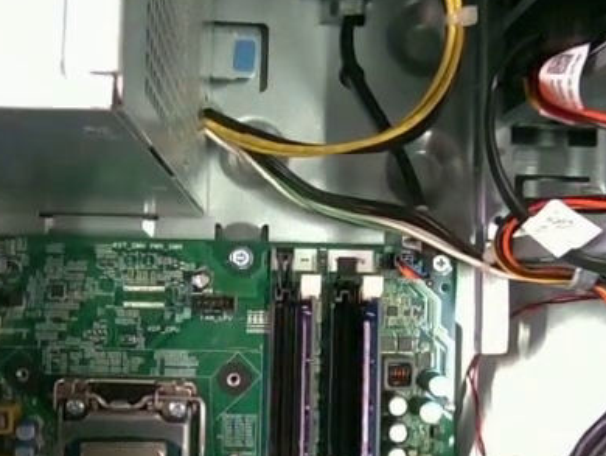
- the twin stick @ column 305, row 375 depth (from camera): 0.213 meters
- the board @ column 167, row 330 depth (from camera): 0.217 meters
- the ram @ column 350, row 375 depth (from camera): 0.210 meters
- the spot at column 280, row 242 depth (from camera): 0.232 meters
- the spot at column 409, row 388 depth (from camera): 0.215 meters
